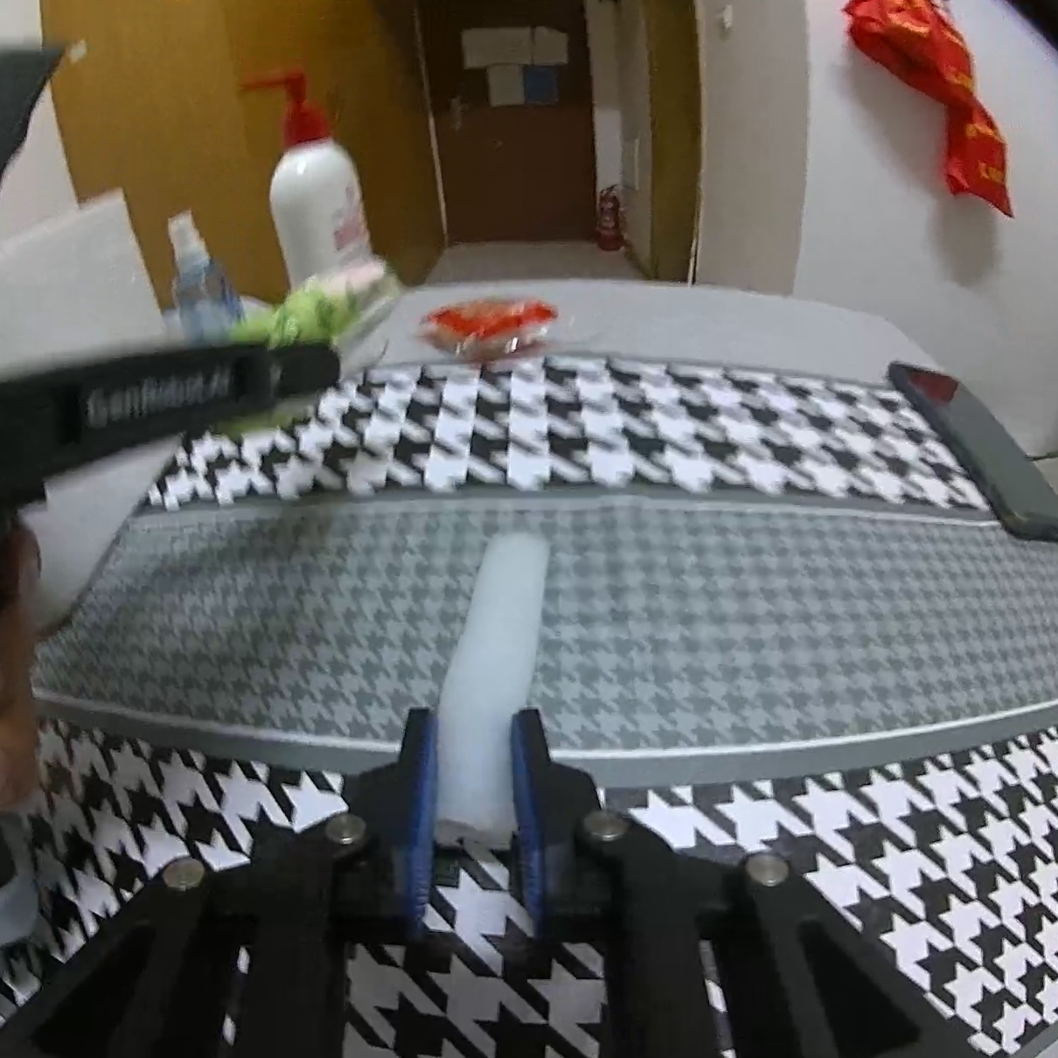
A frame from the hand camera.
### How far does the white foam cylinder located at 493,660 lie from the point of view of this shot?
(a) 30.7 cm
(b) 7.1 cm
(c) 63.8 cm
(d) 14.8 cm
d

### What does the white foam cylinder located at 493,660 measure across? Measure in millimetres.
23 mm

